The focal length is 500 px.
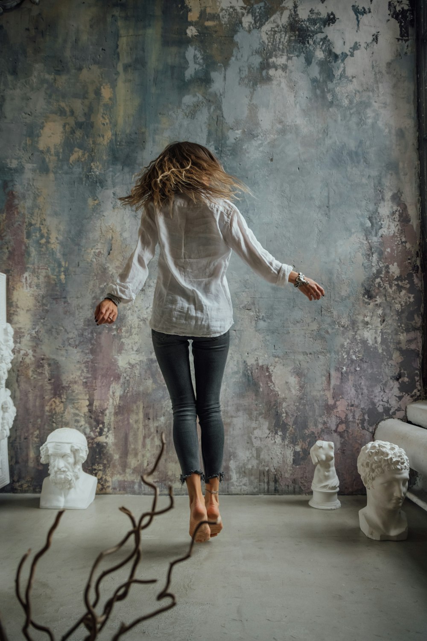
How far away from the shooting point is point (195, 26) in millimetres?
3113

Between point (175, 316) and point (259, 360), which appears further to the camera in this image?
point (259, 360)

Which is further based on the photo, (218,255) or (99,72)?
(99,72)

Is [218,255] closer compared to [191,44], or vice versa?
[218,255]

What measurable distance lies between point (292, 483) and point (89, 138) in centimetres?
249

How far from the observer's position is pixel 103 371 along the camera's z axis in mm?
3080

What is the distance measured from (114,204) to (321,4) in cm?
182

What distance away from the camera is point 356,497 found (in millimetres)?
2967

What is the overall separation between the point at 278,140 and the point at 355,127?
1.62 ft

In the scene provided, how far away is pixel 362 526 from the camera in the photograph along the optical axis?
241 centimetres

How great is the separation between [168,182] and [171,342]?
72 centimetres

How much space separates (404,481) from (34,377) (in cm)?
218

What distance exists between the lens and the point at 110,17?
3.13 meters

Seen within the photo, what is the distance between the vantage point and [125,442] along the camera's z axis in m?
3.05

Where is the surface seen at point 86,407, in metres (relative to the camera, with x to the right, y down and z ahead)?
(-0.78, 0.54, 3.07)

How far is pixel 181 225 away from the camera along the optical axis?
2.29 metres

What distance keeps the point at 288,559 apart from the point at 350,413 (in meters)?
1.19

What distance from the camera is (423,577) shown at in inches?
75.2

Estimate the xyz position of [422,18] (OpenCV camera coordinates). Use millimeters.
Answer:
(1282, -1856, 3043)

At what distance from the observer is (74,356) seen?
308 centimetres

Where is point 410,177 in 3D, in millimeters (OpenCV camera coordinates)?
(1232, -895, 3102)
